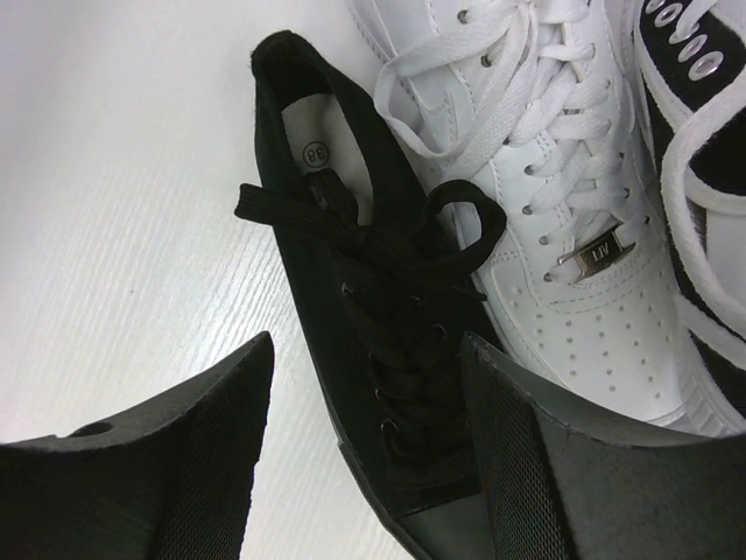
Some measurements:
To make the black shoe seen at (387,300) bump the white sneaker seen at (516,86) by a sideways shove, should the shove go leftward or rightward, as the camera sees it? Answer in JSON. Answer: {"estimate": "rightward"}
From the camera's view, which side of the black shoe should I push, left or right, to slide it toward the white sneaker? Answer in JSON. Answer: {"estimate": "left"}
